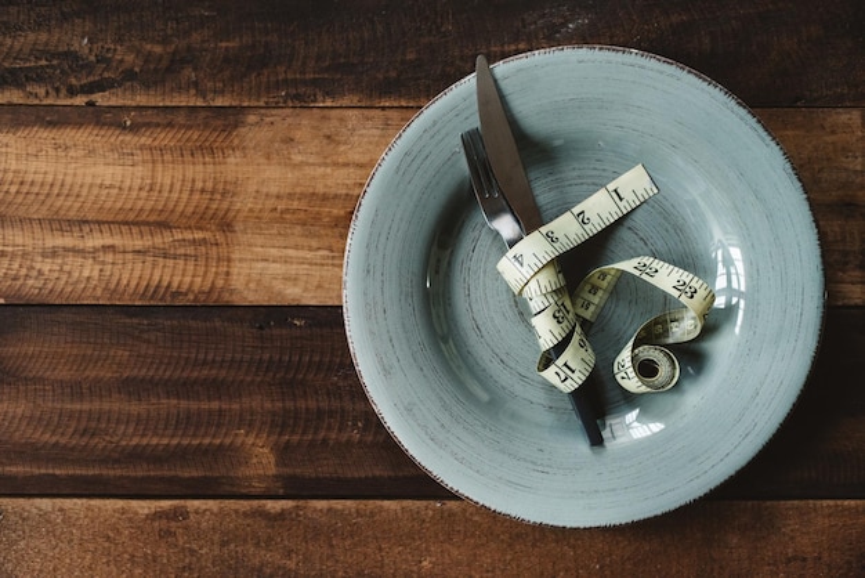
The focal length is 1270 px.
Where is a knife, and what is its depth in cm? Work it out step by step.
Pixel: (520, 202)
Opposite edges: (478, 56), (594, 443)
Span in pixels = √((594 − 478)² + (443 − 56)²) = 404 px
True span ≈ 24.4 cm
Distance = focal length × true span ÷ span in pixels = 1270 × 24.4 ÷ 404 = 76.7 cm
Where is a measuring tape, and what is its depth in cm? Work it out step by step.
Pixel: (596, 292)
Opposite edges: (554, 220), (662, 389)
Span in pixels = √((662 − 554)² + (389 − 220)²) = 201 px
True span ≈ 12.1 cm
Distance = focal length × true span ÷ span in pixels = 1270 × 12.1 ÷ 201 = 76.5 cm
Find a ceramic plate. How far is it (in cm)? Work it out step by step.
Pixel: (485, 333)
Opposite edges: (386, 425), (784, 155)
Span in pixels = √((784 − 386)² + (425 − 155)²) = 481 px
True span ≈ 29.1 cm
Distance = focal length × true span ÷ span in pixels = 1270 × 29.1 ÷ 481 = 76.8 cm
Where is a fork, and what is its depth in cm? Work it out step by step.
Pixel: (510, 237)
Opposite edges: (466, 132), (599, 444)
Span in pixels = √((599 − 466)² + (444 − 132)²) = 339 px
True span ≈ 20.6 cm
Distance = focal length × true span ÷ span in pixels = 1270 × 20.6 ÷ 339 = 77.2 cm
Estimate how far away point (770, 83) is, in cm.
82.4
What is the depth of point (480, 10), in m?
0.825
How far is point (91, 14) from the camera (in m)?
0.834
